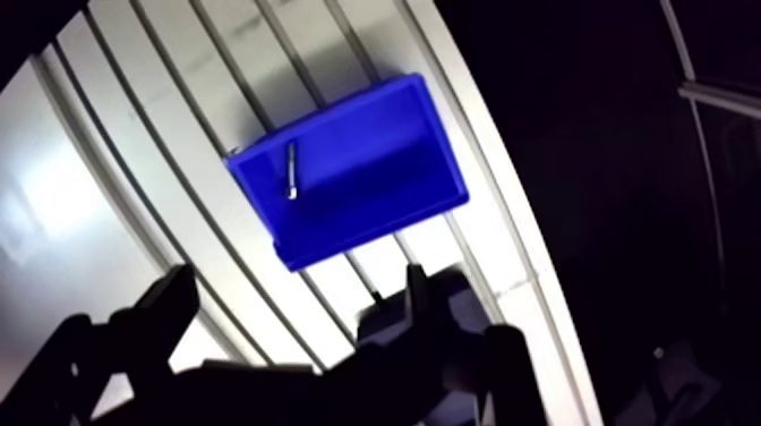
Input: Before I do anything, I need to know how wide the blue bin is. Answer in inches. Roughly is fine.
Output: 4 inches.
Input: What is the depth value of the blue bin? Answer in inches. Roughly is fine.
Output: 15 inches.
